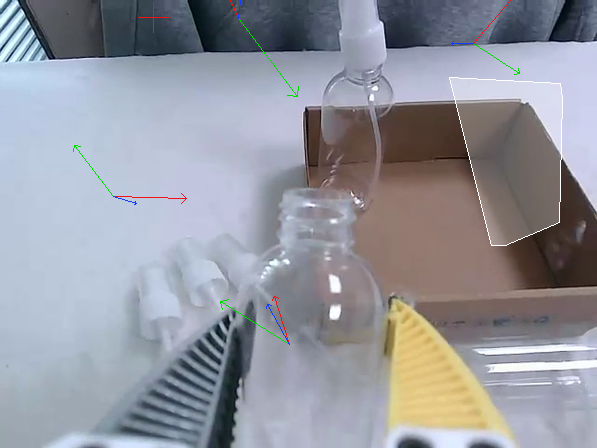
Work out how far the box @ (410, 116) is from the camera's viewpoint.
14.7 inches
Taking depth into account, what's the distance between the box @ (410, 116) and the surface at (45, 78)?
16.5 inches
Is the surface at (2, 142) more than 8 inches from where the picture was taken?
Yes
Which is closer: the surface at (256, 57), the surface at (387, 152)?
The surface at (387, 152)
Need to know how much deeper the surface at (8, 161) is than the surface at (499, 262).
2.5 inches
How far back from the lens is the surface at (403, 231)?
14.2 inches
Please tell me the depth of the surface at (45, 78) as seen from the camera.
19.4 inches
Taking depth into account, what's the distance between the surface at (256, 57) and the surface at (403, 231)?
11.9 inches
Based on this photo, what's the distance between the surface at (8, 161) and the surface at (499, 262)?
17.7 inches
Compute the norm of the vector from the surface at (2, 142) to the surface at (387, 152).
15.0 inches
